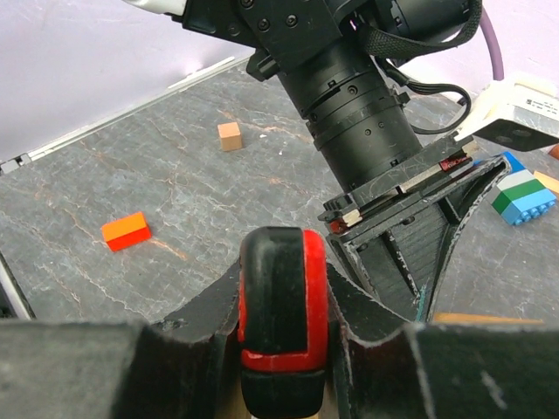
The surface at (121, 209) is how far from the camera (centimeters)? About 51.4 cm
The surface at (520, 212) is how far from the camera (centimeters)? About 48.2 cm
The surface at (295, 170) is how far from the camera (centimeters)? About 56.0 cm
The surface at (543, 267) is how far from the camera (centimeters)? About 46.7 cm
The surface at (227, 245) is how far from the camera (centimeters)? About 48.1 cm
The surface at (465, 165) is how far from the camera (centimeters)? About 21.8 cm
